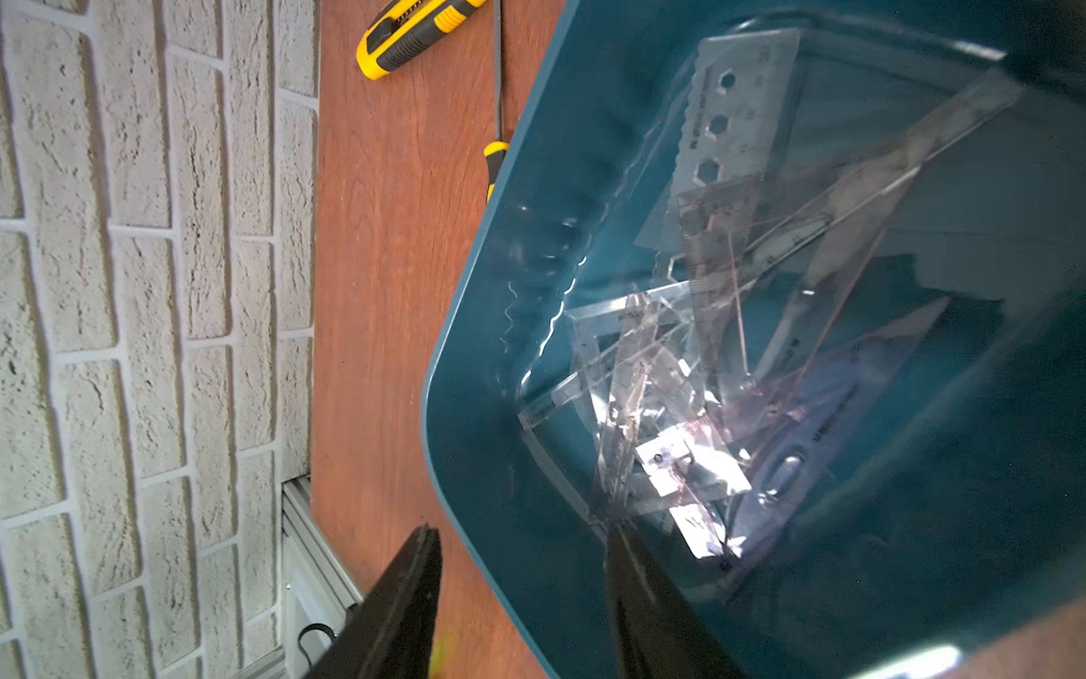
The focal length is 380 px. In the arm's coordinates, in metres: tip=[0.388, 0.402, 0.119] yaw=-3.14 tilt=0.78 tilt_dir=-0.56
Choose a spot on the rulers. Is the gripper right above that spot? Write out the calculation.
Rulers: pixel (676, 412)
Where the gripper would land: (673, 442)
Error right in the image ≈ 0.001 m
Error up in the image ≈ 0.013 m
Image right, in the arm's axes = (cos(yaw), sin(yaw)) = (cos(-3.14), sin(-3.14)) = (-1.000, -0.002)
Image up, in the arm's axes = (-sin(yaw), cos(yaw)) = (0.002, -1.000)
Move = error right · image right + error up · image up = 0.001 · (-1.000, -0.002) + 0.013 · (0.002, -1.000) = (-0.001, -0.013) m
Target = tip + move = (0.388, 0.402) + (-0.001, -0.013) = (0.387, 0.389) m
Distance to move = √((-0.001)² + (-0.013)²) = 0.013 m
Lined up (within 0.02 m)? 0.013 < 0.02, so yes
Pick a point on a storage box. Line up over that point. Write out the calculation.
Storage box: pixel (439, 412)
Where the gripper would land: (673, 442)
Error right in the image ≈ -0.101 m
Error up in the image ≈ 0.005 m
Image right, in the arm's axes = (cos(yaw), sin(yaw)) = (cos(-3.14), sin(-3.14)) = (-1.000, -0.002)
Image up, in the arm's axes = (-sin(yaw), cos(yaw)) = (0.002, -1.000)
Move = error right · image right + error up · image up = -0.101 · (-1.000, -0.002) + 0.005 · (0.002, -1.000) = (0.101, -0.005) m
Target = tip + move = (0.388, 0.402) + (0.101, -0.005) = (0.489, 0.397) m
Distance to move = √(0.101² + (-0.005)²) = 0.101 m
Lined up already (within 0.02 m)? 0.101 ≥ 0.02, so no
